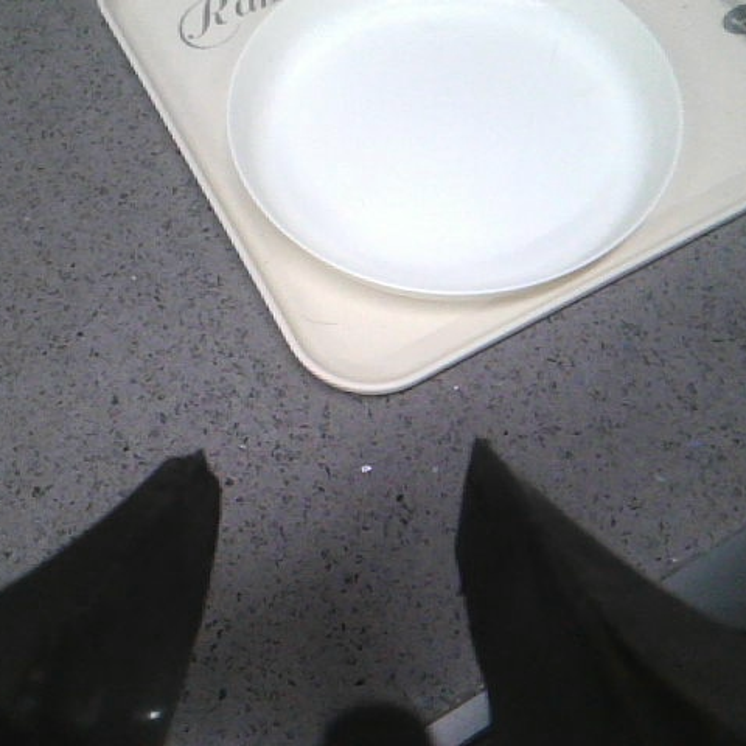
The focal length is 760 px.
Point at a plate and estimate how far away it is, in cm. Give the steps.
Location: (453, 148)
Edges: (230, 148), (678, 148)
Size in the image = 678 - 230 = 448 px
Actual size ≈ 18.0 cm
Depth = focal length × actual size / size in the image = 760 × 18.0 / 448 = 30.5 cm
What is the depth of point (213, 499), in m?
0.123
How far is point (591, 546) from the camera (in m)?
0.092
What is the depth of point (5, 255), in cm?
31.8
